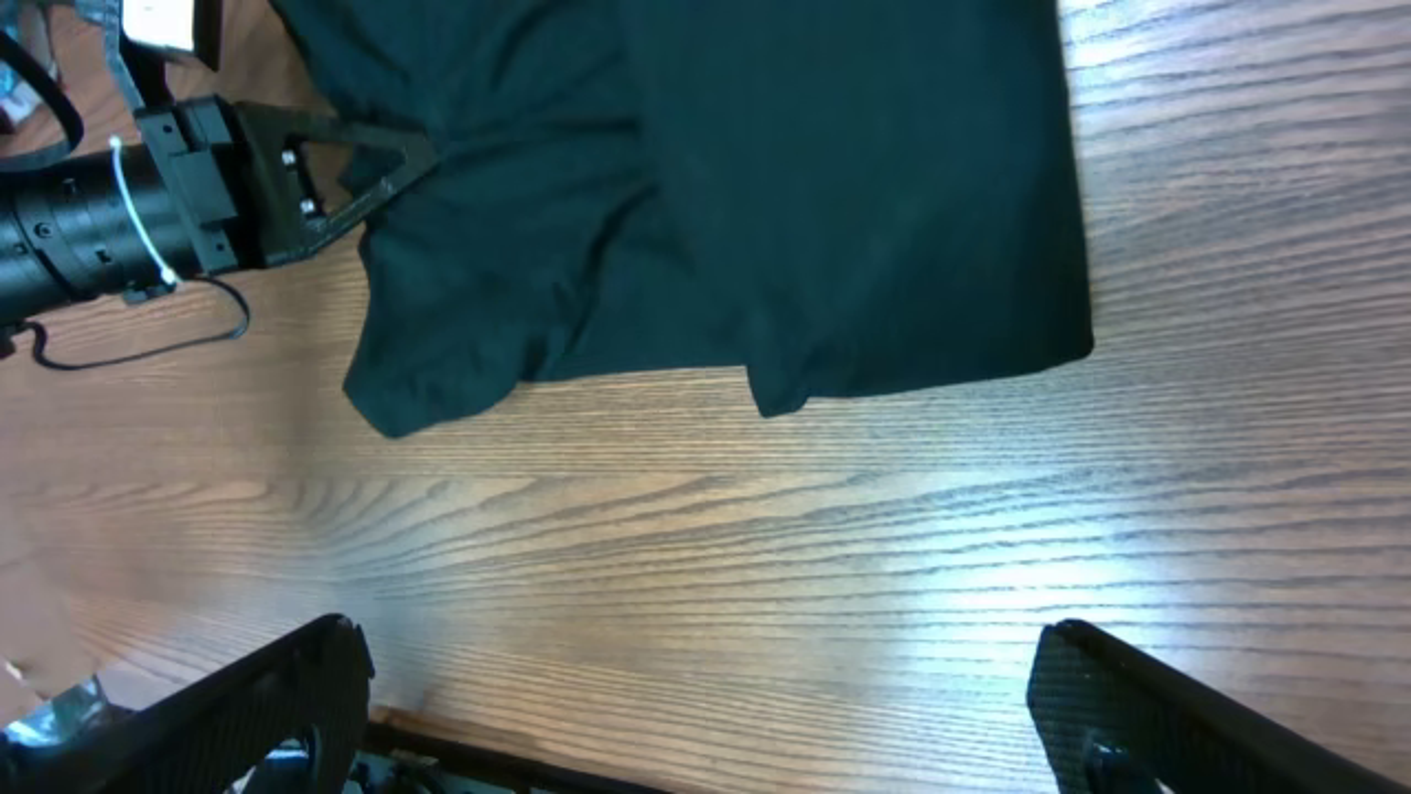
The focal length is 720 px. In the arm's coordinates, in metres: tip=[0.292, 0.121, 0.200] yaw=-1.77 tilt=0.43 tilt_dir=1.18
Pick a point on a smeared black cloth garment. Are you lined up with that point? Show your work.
Smeared black cloth garment: at (752, 184)
Spot straight below the gripper: (923, 323)
Error right in the picture ≈ -0.069 m
Error up in the picture ≈ 0.047 m
Picture right, in the arm's axes = (cos(yaw), sin(yaw)) = (cos(-1.77), sin(-1.77)) = (-0.198, -0.980)
Picture up, in the arm's axes = (-sin(yaw), cos(yaw)) = (0.980, -0.198)
Move = error right · picture right + error up · picture up = -0.069 · (-0.198, -0.980) + 0.047 · (0.980, -0.198) = (0.060, 0.058) m
New position = tip + move = (0.292, 0.121) + (0.060, 0.058) = (0.352, 0.179) m
Length of the move = √(0.060² + 0.058²) = 0.083 m
Lined up (within 0.02 m)? 0.083 ≥ 0.02, so no
